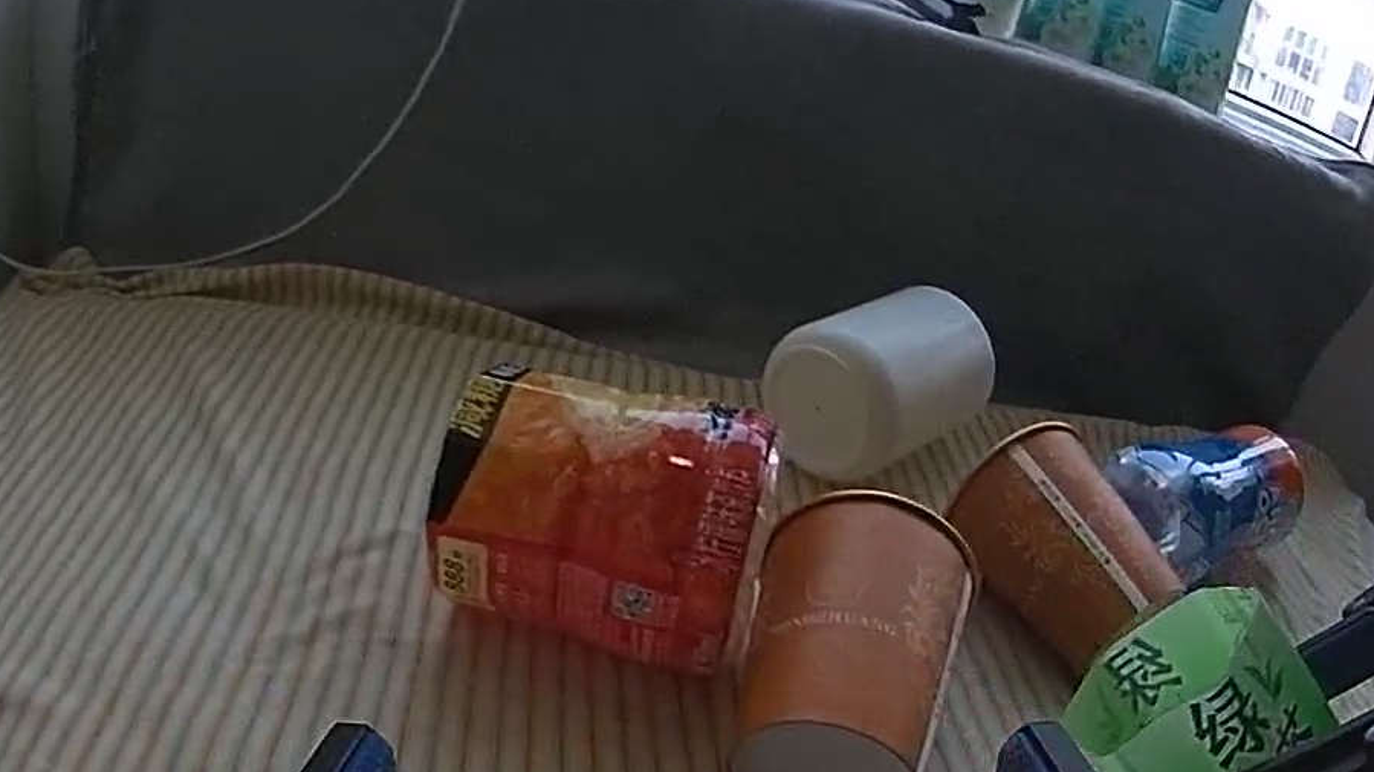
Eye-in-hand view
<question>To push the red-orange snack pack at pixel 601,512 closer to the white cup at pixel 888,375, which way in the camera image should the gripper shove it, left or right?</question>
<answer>right</answer>
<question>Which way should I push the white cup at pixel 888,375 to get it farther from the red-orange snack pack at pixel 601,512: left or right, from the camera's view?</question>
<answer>right</answer>
